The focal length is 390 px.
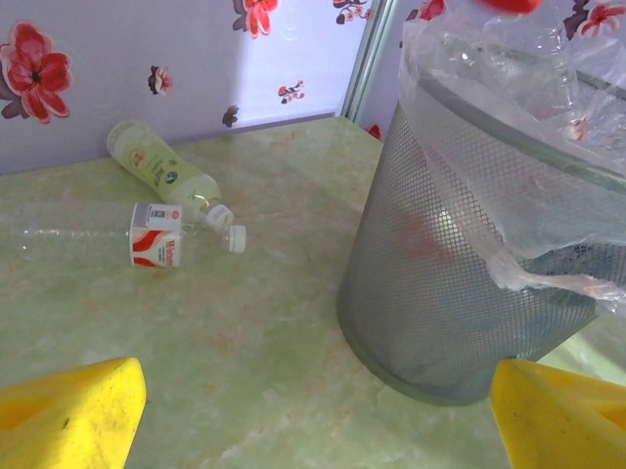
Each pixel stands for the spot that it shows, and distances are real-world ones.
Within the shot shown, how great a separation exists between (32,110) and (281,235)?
13.96 inches

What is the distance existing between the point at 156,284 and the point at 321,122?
1.731ft

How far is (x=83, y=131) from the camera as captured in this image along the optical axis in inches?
21.27

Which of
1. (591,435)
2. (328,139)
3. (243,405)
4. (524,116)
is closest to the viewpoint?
(591,435)

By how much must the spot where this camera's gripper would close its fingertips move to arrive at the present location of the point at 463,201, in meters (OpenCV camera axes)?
(0.095, -0.051, 0.150)

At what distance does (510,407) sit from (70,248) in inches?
16.35

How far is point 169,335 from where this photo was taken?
37.5cm

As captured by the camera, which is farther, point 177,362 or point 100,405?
point 177,362

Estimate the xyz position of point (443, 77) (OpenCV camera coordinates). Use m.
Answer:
(0.082, -0.098, 0.239)

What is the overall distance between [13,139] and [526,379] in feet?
2.015

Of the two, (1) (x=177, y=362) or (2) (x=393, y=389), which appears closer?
(1) (x=177, y=362)

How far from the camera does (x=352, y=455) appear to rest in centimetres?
33.1

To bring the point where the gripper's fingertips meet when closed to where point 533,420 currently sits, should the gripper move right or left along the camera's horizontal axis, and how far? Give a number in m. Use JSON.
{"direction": "right", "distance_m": 0.044}

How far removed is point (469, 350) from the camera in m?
0.325

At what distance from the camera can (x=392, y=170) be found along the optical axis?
312mm

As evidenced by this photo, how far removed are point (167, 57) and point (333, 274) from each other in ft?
1.298

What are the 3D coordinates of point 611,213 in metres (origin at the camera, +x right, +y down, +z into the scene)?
(0.157, -0.011, 0.199)

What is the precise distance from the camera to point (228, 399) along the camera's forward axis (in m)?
0.343

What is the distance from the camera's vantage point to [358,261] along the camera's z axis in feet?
1.300

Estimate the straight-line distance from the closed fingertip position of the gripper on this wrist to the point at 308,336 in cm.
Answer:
32.7

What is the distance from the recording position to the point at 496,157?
21.7cm

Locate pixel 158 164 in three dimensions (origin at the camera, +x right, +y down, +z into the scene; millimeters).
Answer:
(-194, -88, 482)

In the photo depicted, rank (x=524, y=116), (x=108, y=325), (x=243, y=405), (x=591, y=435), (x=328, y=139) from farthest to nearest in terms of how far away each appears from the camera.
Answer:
(x=328, y=139) → (x=108, y=325) → (x=243, y=405) → (x=524, y=116) → (x=591, y=435)

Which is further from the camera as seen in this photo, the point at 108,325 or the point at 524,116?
the point at 108,325

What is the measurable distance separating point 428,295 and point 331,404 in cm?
14.3

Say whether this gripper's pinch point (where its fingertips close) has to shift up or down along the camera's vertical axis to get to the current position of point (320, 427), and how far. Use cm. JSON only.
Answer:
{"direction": "down", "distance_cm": 14.4}

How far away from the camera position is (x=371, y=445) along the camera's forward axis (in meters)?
0.341
